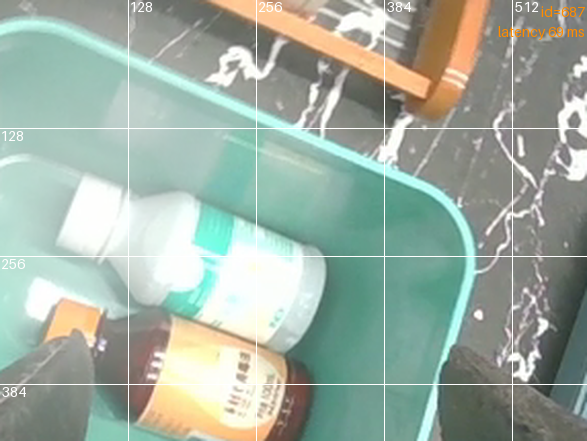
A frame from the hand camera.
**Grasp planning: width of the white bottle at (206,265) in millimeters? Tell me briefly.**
Maybe 42mm.

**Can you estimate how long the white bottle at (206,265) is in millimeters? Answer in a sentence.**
I'd put the white bottle at (206,265) at 98mm.

